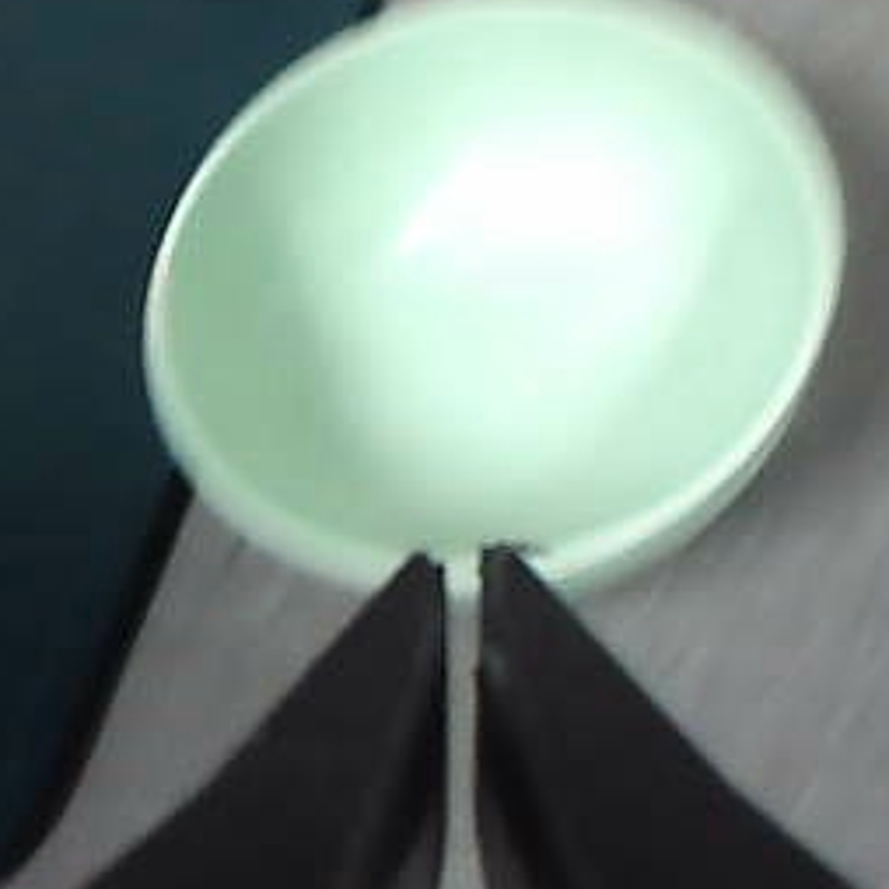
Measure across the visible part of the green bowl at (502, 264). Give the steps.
Real size ≈ 13.6 cm
Edges: (152, 288), (834, 288)
Size in the image = 834 − 152 = 682 px
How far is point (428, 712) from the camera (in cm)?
9.9
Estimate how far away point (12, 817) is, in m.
0.319
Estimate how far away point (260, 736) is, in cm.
9.3
